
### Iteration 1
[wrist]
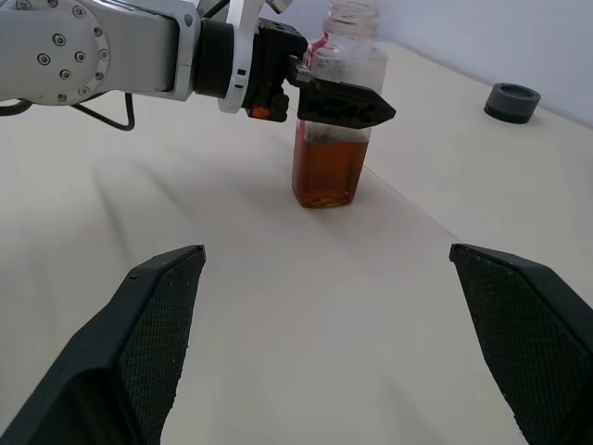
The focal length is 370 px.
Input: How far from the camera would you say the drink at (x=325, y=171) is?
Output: 12.1 in.
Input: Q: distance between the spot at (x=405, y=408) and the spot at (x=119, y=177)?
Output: Best guess: 11.5 in.
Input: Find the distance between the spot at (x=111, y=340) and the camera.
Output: The spot at (x=111, y=340) sits about 2.3 in away.
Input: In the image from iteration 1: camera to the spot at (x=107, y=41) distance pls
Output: It's roughly 8.0 in from the lens.

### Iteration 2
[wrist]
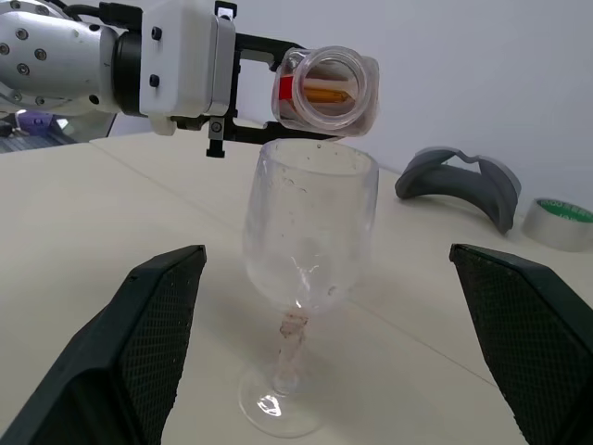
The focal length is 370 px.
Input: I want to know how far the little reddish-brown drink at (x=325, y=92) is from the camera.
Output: Around 7.5 in.
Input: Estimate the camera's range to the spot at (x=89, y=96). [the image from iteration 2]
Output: The camera is 8.2 in from the spot at (x=89, y=96).
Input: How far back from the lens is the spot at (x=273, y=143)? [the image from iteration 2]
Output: The camera is 7.3 in from the spot at (x=273, y=143).
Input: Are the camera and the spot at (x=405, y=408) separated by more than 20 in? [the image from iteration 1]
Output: nope
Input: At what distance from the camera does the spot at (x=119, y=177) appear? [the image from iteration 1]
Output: 13.0 in from the camera.
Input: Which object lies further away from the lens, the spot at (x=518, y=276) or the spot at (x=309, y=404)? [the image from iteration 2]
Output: The more distant is the spot at (x=309, y=404).
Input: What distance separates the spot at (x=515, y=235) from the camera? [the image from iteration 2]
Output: Approximately 21.1 in.
